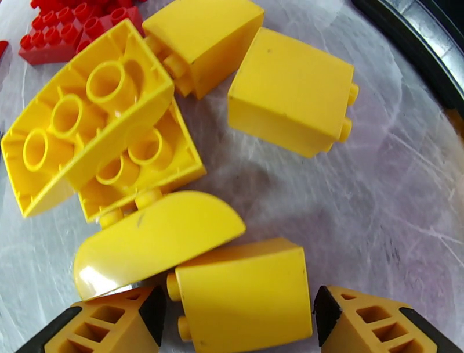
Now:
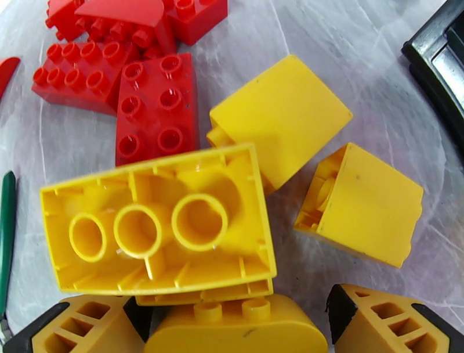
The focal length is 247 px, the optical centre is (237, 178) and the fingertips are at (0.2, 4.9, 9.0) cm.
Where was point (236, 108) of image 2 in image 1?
[162, 18]
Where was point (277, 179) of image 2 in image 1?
[189, 56]
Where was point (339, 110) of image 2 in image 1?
[252, 7]
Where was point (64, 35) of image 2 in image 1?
[46, 12]
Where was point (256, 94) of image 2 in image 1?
[178, 7]
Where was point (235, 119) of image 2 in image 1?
[160, 24]
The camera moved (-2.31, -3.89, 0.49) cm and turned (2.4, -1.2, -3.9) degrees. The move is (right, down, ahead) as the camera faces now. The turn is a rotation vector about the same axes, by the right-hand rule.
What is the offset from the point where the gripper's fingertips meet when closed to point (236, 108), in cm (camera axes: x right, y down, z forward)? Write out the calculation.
Same point in image 1: (162, 18)
Lens distortion: too large to triangulate
Depth by eye ~ 7.4 cm
Right of the camera = (x - centre x) * depth / focal length = (236 - 237) * 7.4 / 247 = 0.0 cm
Down from the camera = (y - centre y) * depth / focal length = (108 - 178) * 7.4 / 247 = -2.1 cm
Offset = (right, down, depth) - fingertips = (0.0, -2.1, 7.4) - (0.2, 4.9, 9.0) = (-0.2, -7.0, -1.6) cm
Between the fingers? no
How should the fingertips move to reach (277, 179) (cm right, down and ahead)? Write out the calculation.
Same point in image 1: (189, 56)
Lens distortion: too large to triangulate
Depth by eye ~ 7.1 cm
Right of the camera = (x - centre x) * depth / focal length = (277 - 237) * 7.1 / 247 = 1.1 cm
Down from the camera = (y - centre y) * depth / focal length = (179 - 178) * 7.1 / 247 = 0.0 cm
Offset = (right, down, depth) - fingertips = (1.1, 0.0, 7.1) - (0.2, 4.9, 9.0) = (0.9, -4.9, -1.9) cm
Between the fingers? no
